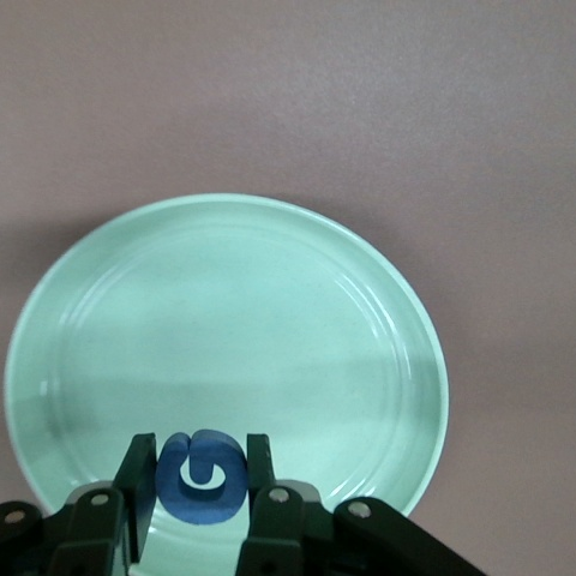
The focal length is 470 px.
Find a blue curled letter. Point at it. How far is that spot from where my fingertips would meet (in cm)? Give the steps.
Where the fingertips would meet: pixel (200, 458), depth ≈ 16.4 cm
Blue curled letter: pixel (210, 449), depth ≈ 14.2 cm
Ahead = object depth - fingertip depth = 14.2 - 16.4 = -2.2 cm
Right of the fingertips ≈ 0.5 cm
Down from the fingertips ≈ -1.1 cm
Straight-line distance = sqrt(ahead^2 + right^2 + down^2) = sqrt((-2.2)^2 + 0.5^2 + (-1.1)^2) = 2.5 cm
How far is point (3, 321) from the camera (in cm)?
22.9
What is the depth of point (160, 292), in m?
0.218
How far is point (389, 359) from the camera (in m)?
0.216
